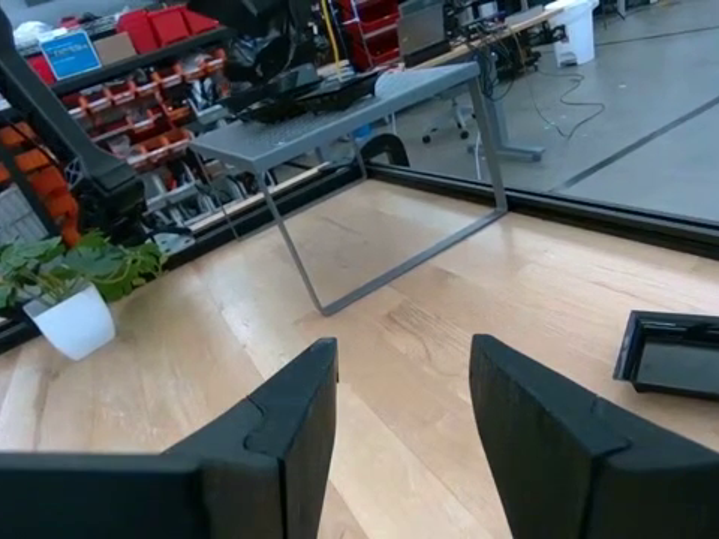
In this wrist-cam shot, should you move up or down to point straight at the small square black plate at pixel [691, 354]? down
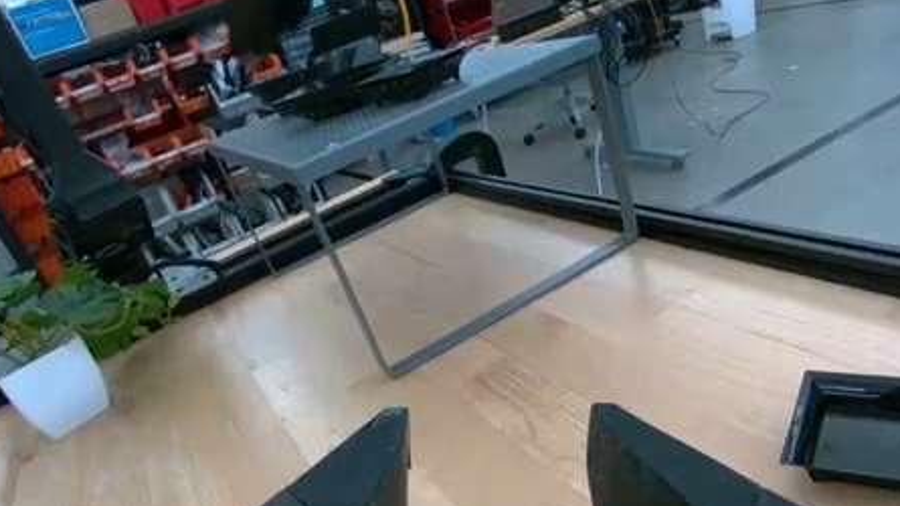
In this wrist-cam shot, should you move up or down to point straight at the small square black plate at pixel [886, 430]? down
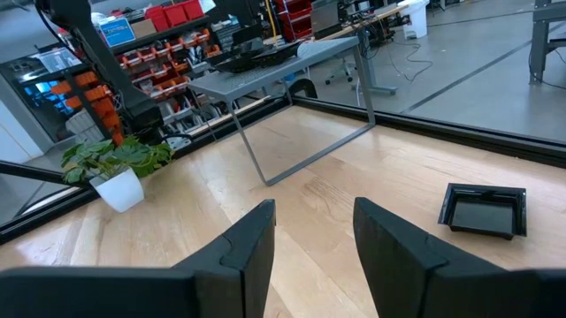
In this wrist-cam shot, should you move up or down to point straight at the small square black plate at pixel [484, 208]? down
